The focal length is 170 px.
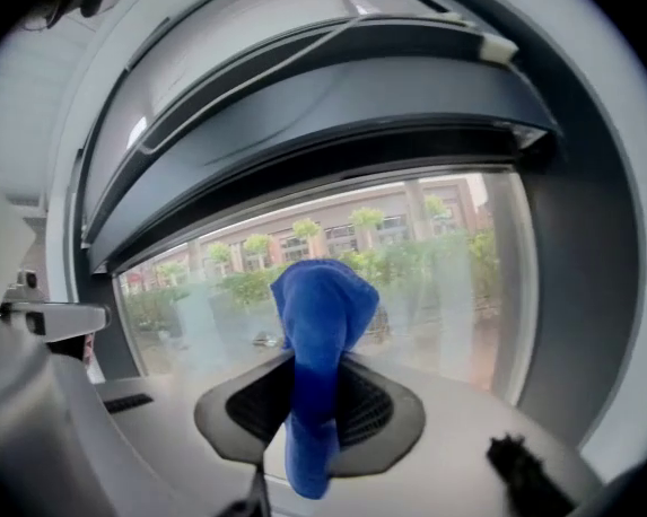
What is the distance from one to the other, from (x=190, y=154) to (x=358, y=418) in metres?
0.220

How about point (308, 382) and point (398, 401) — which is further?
point (308, 382)

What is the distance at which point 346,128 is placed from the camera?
0.289 ft

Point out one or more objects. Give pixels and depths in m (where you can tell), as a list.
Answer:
- cloth (323,309): 0.089 m
- glass (437,271)

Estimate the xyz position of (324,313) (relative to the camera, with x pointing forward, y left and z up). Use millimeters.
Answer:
(88, -1, -29)

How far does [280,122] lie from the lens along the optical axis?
9.3cm

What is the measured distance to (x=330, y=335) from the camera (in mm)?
83

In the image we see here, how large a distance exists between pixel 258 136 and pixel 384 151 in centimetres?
10.3

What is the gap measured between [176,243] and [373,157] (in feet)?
0.977

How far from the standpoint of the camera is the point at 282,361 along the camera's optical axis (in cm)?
7.6

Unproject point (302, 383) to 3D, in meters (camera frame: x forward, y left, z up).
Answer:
(0.079, 0.011, -0.067)

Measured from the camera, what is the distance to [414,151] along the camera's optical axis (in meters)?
0.128

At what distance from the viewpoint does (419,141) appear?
0.410ft

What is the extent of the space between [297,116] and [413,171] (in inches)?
4.69

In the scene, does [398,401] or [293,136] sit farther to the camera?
[293,136]

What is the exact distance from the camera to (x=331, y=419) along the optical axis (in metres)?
0.077

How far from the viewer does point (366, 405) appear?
0.061 metres

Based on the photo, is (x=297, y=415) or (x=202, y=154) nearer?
(x=297, y=415)
